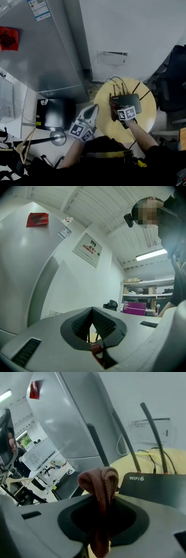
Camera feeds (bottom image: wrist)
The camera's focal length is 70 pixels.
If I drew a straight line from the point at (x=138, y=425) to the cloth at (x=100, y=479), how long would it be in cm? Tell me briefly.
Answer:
Straight line: 55.1cm.
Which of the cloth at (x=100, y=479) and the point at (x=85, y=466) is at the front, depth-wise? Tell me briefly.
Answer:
It looks like the cloth at (x=100, y=479) is nearer.
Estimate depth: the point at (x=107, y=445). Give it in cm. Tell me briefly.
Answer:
I'd estimate 61.3cm.
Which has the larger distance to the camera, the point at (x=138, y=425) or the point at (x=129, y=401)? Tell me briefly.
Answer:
That would be the point at (x=138, y=425).
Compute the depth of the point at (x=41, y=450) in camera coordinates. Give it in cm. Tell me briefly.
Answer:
Somewhere near 88.1cm.
